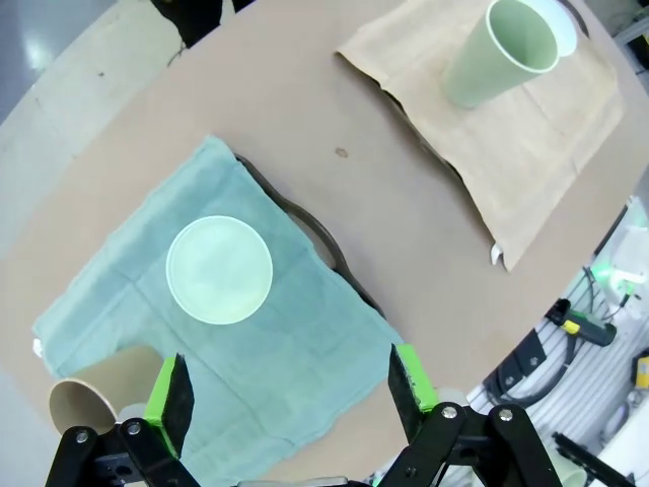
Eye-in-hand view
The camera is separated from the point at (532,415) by 621 mm.
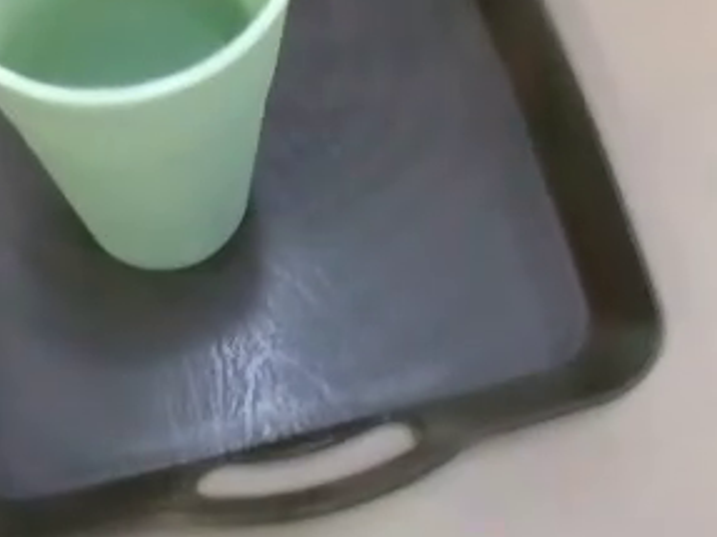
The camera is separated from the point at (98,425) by 322 mm.
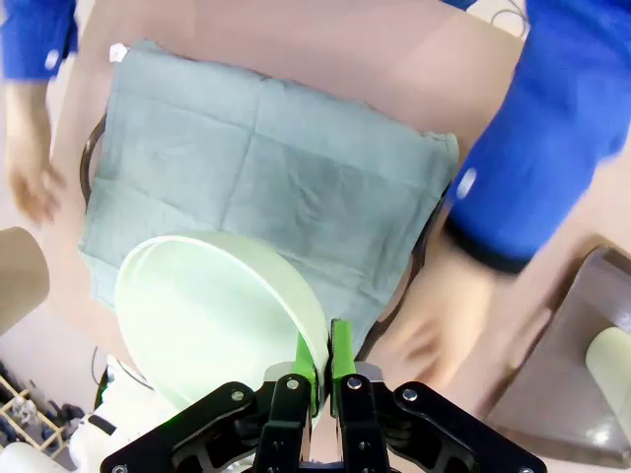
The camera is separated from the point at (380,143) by 326 mm.
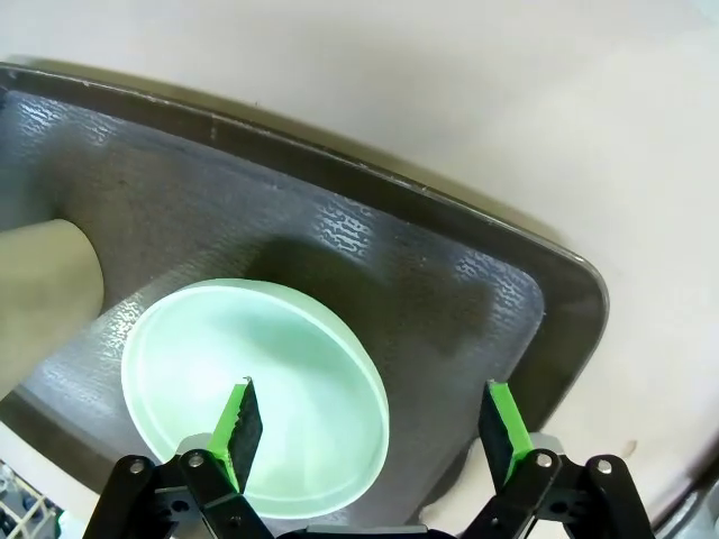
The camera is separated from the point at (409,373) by 196 mm.
